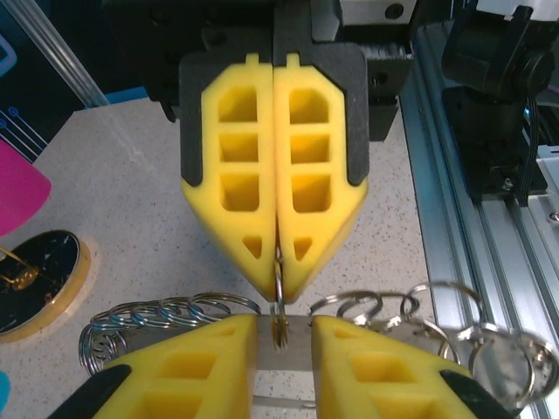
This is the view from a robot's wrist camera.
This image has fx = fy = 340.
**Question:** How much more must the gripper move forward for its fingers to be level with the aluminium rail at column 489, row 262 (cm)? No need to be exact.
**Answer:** 20

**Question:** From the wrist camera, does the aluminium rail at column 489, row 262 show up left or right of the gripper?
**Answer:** right

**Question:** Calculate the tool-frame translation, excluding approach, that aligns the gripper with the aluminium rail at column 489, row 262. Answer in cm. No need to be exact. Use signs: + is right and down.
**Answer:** [19, 12]

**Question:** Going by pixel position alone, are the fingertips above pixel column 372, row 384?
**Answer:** yes

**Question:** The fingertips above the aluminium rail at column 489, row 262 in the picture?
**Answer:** no

